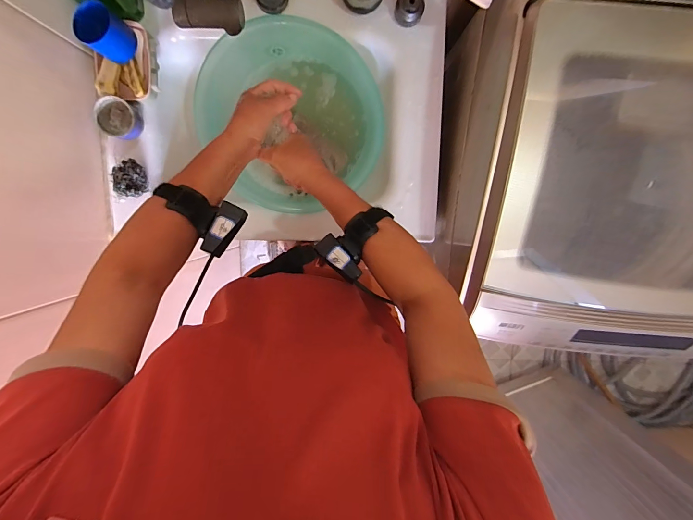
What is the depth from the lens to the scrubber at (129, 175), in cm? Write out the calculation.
Edges: (129, 158), (129, 197)
True span across the line of sight ≈ 7.0 cm
Span in the image = 197 - 158 = 39 px
Focal length ≈ 330 px
Depth = focal length × true span / span in the image = 330 × 7.0 / 39 = 59.2 cm
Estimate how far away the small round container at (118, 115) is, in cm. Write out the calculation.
Edges: (94, 117), (143, 117)
True span across the line of sight ≈ 8.5 cm
Span in the image = 143 - 94 = 49 px
Depth = focal length × true span / span in the image = 330 × 8.5 / 49 = 57.2 cm
